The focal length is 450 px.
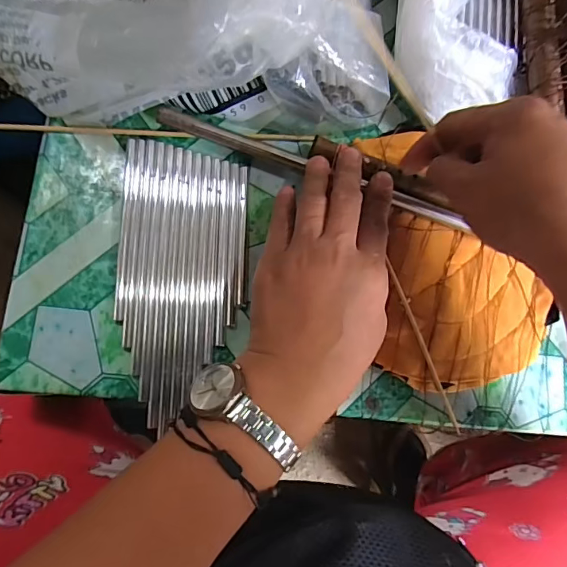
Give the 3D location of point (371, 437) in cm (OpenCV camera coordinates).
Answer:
(17.3, 30.4, 90.2)

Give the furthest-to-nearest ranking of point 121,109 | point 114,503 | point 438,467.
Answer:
point 438,467 > point 121,109 > point 114,503

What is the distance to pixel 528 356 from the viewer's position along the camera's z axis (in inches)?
12.33

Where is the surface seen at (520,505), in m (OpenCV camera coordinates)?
(0.220, 0.207, 0.423)

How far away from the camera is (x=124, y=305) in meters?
0.292

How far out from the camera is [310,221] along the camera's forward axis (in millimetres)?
269

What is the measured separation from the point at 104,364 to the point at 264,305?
0.114 meters

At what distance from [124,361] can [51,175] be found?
0.136m

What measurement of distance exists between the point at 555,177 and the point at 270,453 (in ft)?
0.619

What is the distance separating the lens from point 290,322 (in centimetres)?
25.0

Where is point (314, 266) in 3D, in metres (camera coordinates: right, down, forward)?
(0.017, -0.009, 0.254)

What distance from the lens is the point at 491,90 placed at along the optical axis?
300 mm

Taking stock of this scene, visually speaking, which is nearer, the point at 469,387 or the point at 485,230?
the point at 485,230

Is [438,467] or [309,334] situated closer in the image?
[309,334]

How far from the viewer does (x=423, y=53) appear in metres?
0.292

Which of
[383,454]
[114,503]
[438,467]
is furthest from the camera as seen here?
[383,454]

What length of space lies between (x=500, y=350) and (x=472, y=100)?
170 millimetres

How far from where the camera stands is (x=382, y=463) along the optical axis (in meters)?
0.869

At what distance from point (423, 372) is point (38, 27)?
31.7cm

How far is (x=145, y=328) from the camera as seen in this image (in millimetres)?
291

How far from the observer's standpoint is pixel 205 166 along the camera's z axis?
0.316m

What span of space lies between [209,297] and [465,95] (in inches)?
8.59
